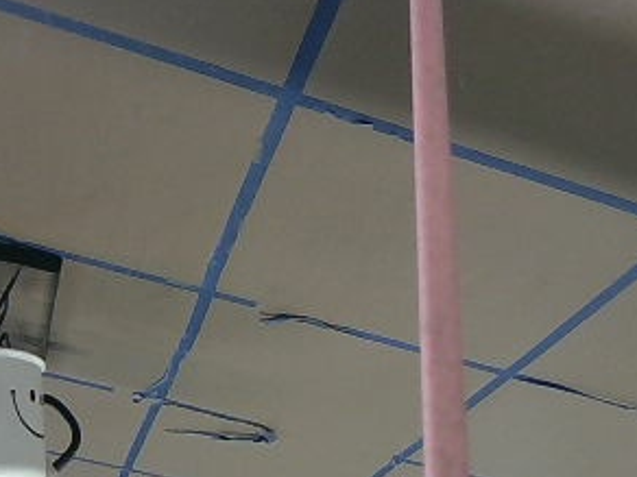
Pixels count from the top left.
Q: Need the closer of pixel 5,262 and pixel 450,282 to the camera.
A: pixel 450,282
Q: Find the depth of pixel 9,214. Give it in metres.
A: Roughly 0.670 m.
Q: What's the z-distance of pixel 304,96 from the camera, in metres?
A: 0.519 m.
Q: Which is at less depth: pixel 363,7 or pixel 627,332?
A: Pixel 363,7, I think.
Q: What's the spatial distance between pixel 363,7 and pixel 5,262, in metres?
A: approx 0.362 m
Q: Using depth, how far is pixel 9,214 from pixel 68,245, in metres?
A: About 0.044 m.
Q: Estimate the camera's range to pixel 68,245. Give it in metres.
A: Depth: 0.694 m.
